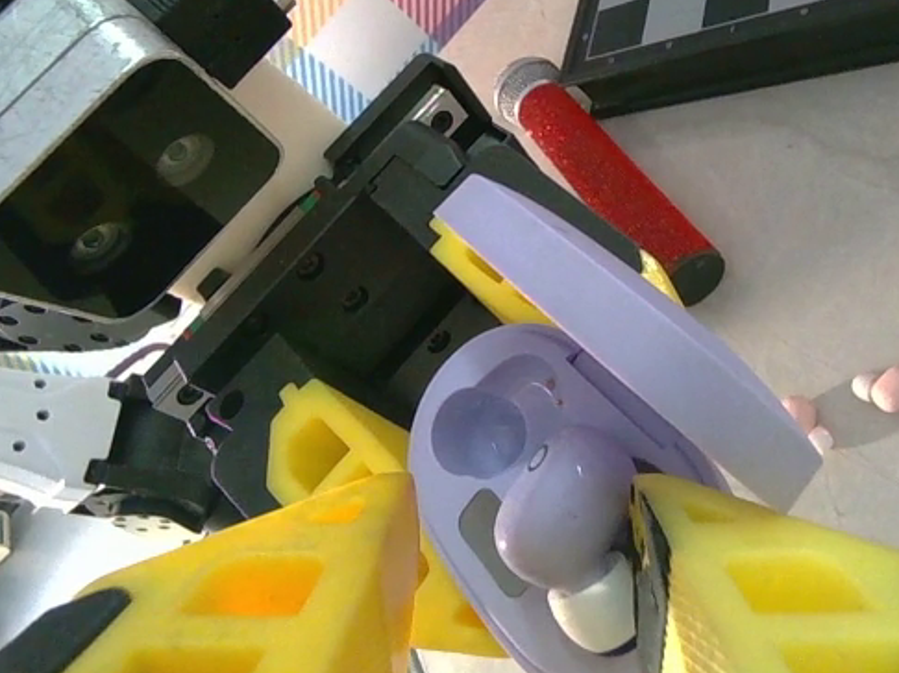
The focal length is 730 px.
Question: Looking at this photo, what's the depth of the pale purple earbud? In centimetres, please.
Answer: ~9.3 cm

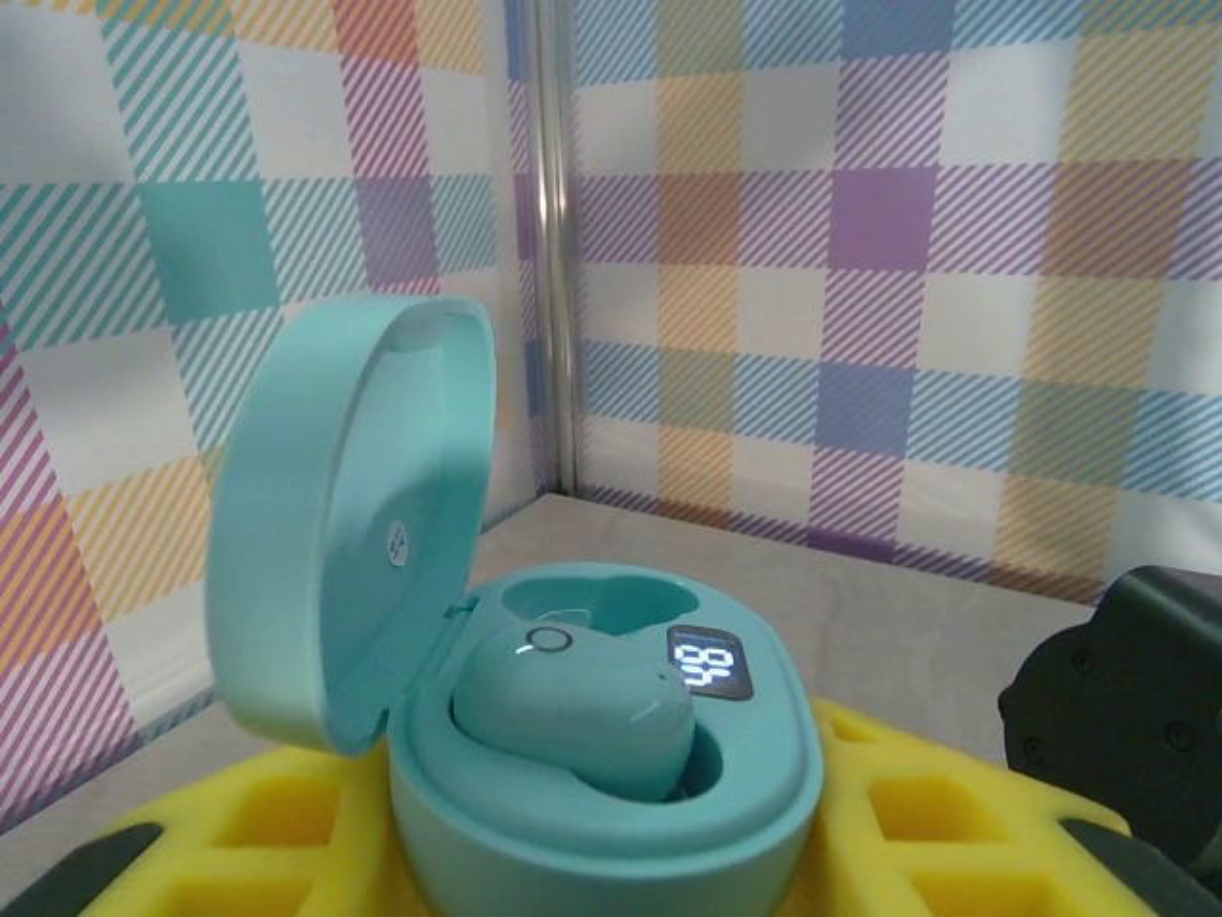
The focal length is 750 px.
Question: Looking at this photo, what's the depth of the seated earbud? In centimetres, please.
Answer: ~6.0 cm

